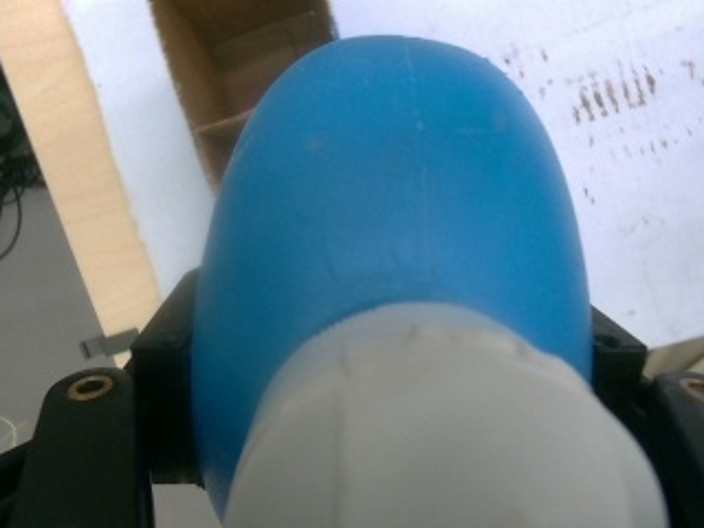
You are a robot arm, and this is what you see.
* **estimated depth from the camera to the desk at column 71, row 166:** 464 millimeters.
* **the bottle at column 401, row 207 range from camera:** 78 millimeters.
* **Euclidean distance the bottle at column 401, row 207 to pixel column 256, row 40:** 407 millimeters.
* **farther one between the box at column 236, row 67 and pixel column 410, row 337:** The box at column 236, row 67.
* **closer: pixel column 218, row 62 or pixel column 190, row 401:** Pixel column 190, row 401.
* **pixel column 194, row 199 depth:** 455 millimeters.
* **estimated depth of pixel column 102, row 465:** 62 millimeters.
